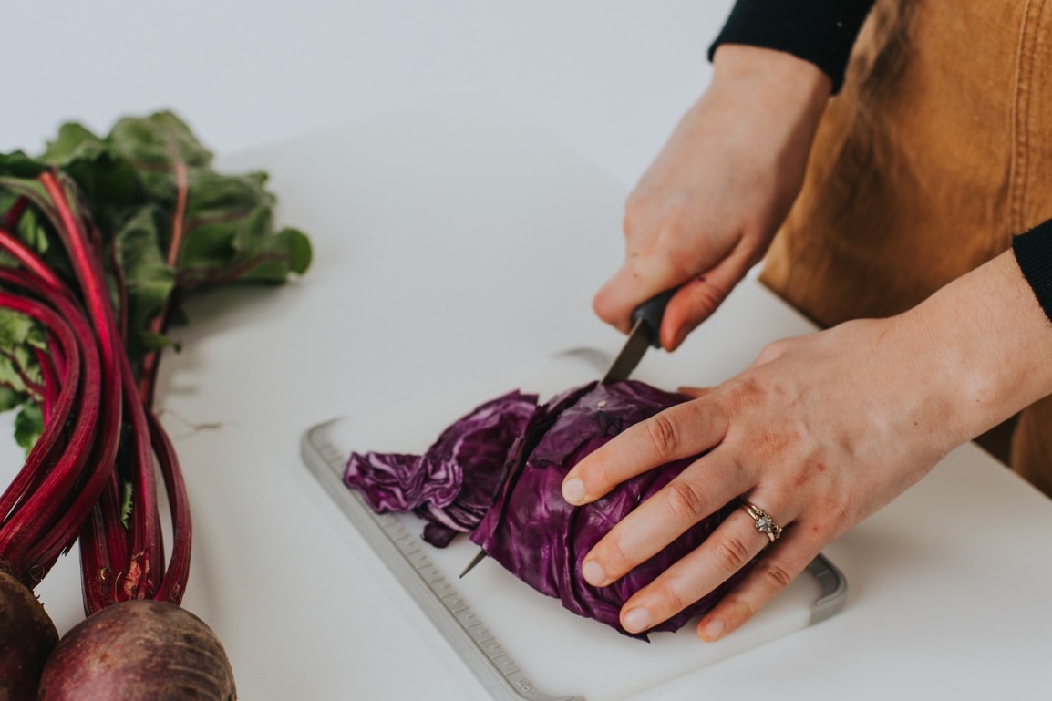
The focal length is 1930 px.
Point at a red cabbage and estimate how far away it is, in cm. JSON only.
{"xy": [528, 490], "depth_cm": 67.0}
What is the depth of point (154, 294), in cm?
79.8
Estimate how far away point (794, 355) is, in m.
0.682
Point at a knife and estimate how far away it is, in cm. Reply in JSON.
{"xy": [625, 355], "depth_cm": 75.0}
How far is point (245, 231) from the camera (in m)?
0.856
